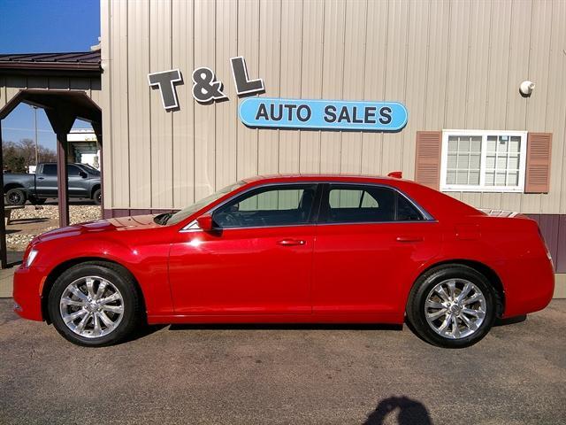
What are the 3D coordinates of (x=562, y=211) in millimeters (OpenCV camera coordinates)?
(4594, -22, 7102)

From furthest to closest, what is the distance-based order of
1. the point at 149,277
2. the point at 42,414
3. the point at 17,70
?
1. the point at 17,70
2. the point at 149,277
3. the point at 42,414

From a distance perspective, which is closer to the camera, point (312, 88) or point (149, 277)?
point (149, 277)

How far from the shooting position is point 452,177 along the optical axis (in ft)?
23.3

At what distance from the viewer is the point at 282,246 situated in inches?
150

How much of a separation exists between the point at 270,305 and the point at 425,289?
1410 mm

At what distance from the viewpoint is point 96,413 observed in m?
2.87

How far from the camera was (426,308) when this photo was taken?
3936 millimetres

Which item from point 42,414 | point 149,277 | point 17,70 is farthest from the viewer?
point 17,70

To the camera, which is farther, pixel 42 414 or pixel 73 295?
pixel 73 295

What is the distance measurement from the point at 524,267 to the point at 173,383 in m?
3.23

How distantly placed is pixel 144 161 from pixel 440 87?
483 cm

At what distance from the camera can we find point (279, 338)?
414cm

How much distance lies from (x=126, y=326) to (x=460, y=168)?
5667mm

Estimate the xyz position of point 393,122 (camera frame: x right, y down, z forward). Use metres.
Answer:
(1.74, -1.42, 6.84)

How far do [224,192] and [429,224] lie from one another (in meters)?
1.99

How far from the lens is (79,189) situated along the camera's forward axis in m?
18.0

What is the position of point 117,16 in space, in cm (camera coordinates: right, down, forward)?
(-251, -297, 656)

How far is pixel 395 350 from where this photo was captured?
155 inches

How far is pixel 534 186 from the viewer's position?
7.02 m

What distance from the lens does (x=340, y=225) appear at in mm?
3947

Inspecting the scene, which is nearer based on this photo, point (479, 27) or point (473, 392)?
point (473, 392)

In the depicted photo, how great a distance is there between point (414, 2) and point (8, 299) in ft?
23.3
